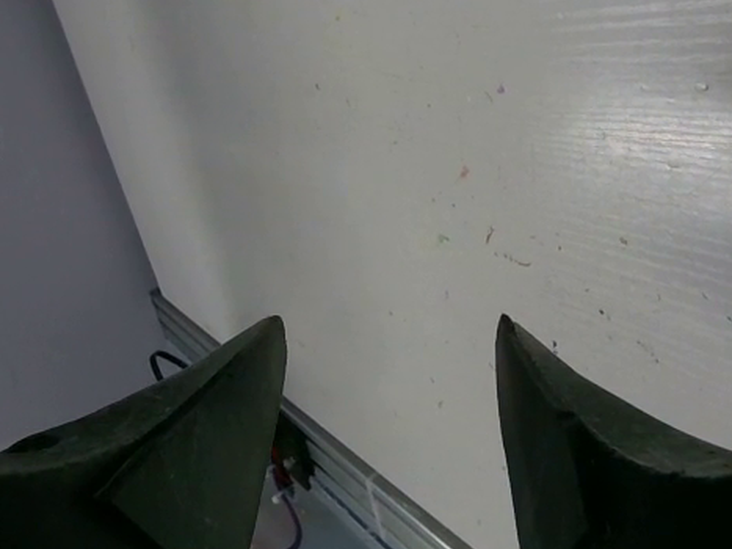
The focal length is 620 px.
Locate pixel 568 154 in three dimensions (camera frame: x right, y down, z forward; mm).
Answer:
(67, -40, 200)

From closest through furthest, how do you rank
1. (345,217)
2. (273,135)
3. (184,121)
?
1. (345,217)
2. (273,135)
3. (184,121)

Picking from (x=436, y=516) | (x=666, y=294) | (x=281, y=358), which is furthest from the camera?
(x=436, y=516)

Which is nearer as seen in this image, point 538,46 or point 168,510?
point 168,510

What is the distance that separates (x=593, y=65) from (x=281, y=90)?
7.95 inches

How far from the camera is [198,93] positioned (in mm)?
441

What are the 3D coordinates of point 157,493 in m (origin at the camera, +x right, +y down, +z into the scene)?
(-0.025, 0.026, 0.077)

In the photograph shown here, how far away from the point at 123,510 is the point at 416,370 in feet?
0.935

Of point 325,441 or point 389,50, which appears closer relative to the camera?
point 389,50

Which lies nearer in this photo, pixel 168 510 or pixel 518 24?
pixel 168 510

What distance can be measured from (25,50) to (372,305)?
0.569 metres

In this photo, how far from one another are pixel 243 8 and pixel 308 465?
0.406 metres

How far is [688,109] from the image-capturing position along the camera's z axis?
0.526ft

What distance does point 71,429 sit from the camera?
0.281ft

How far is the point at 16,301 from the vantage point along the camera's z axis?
757mm

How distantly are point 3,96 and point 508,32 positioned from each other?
673 mm

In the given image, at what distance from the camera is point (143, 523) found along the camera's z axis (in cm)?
7.3

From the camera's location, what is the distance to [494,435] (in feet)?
1.008

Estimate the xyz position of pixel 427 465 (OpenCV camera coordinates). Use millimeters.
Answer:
(38, 118, 385)

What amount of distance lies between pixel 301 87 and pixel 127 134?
38.5 centimetres

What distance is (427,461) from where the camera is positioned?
38.4 centimetres

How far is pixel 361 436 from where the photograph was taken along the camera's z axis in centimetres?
45.5

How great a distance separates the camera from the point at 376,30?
0.254 m
